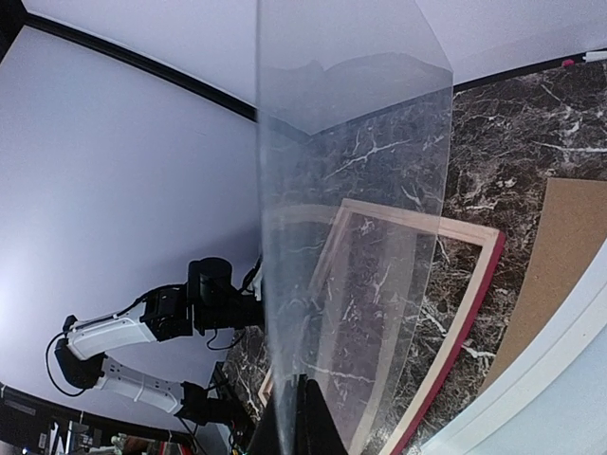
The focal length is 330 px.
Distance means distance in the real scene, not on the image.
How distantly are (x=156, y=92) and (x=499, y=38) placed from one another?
81.0 cm

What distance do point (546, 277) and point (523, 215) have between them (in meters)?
0.079

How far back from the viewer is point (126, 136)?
29.92 inches

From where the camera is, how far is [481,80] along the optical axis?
41.1cm

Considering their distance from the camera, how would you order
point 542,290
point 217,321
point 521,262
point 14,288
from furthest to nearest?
point 14,288, point 217,321, point 521,262, point 542,290

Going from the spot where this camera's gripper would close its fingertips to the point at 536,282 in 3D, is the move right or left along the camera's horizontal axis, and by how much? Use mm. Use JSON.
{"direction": "right", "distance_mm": 243}

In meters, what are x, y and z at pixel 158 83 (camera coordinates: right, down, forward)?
(-0.377, -0.400, 0.786)

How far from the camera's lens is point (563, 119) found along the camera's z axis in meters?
0.277

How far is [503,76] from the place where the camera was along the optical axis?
37.6 cm

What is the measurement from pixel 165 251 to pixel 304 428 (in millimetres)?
833

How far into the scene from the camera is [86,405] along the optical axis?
72.0 cm

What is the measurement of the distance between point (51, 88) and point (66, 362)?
68.9cm

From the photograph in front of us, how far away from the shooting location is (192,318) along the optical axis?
500 millimetres

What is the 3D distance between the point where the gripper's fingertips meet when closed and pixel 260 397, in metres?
0.622

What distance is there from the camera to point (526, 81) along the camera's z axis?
33.4cm

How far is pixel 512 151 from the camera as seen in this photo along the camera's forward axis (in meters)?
0.336

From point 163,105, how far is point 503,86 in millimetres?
796

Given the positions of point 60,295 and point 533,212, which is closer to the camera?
point 533,212

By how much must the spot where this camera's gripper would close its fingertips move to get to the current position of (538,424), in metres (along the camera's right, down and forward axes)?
(0.223, 0.128, 0.108)

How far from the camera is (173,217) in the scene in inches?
32.61

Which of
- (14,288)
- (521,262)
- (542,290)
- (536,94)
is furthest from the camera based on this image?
(14,288)

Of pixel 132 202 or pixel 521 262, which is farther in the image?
pixel 132 202

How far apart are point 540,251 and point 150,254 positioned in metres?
0.834

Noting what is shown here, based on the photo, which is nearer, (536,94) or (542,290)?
(542,290)

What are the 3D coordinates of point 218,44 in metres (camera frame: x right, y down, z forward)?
(-0.165, -0.398, 0.612)

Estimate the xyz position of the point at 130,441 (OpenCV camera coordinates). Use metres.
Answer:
(-0.757, 0.980, 1.141)

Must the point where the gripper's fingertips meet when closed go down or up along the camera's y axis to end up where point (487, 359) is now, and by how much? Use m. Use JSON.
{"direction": "down", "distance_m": 0.087}
